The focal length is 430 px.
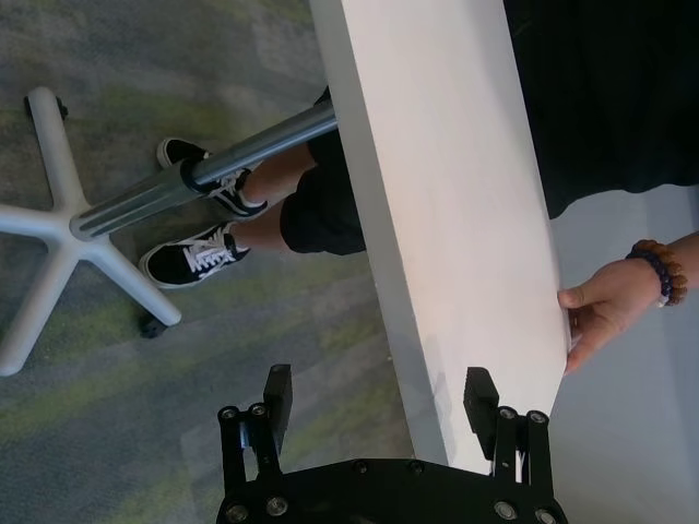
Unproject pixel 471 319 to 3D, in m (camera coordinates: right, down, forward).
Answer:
(0.067, 0.030, 0.238)

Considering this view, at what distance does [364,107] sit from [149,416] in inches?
35.29

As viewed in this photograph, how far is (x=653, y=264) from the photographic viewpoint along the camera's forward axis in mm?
456

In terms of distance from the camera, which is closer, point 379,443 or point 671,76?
point 671,76

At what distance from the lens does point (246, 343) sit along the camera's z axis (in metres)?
1.100

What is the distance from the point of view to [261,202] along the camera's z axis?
1.078 m

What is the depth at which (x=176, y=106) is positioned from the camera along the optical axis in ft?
3.393

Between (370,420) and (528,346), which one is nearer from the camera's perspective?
(528,346)

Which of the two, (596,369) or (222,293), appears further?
(596,369)

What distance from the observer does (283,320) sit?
1212 mm

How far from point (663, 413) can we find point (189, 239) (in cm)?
133.1

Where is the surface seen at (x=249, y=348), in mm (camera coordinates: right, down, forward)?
(-256, 216, 1104)

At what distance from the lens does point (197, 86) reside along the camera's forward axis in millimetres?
1092

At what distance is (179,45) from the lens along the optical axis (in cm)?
106.8

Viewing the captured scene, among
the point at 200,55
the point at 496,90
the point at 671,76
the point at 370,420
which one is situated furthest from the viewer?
the point at 370,420

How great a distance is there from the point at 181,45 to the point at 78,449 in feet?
3.071

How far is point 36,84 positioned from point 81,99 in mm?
76

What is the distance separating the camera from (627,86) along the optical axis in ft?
1.601

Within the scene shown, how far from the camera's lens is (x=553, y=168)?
58.3 centimetres

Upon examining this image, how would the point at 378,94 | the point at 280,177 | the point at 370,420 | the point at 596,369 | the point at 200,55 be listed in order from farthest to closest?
the point at 370,420 > the point at 596,369 > the point at 200,55 > the point at 280,177 > the point at 378,94

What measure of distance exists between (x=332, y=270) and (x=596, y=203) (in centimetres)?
80.3

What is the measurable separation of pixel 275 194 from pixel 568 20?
71.5 centimetres

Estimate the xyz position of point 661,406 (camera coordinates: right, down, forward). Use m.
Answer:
(0.865, 0.395, 1.183)
